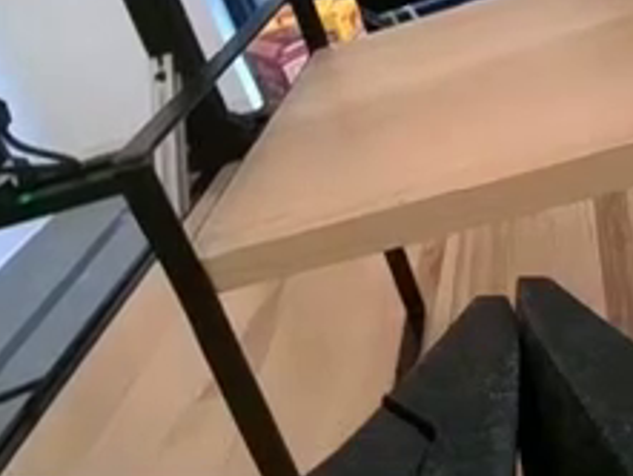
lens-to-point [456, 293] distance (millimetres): 491
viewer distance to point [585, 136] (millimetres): 233
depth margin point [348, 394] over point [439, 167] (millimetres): 201
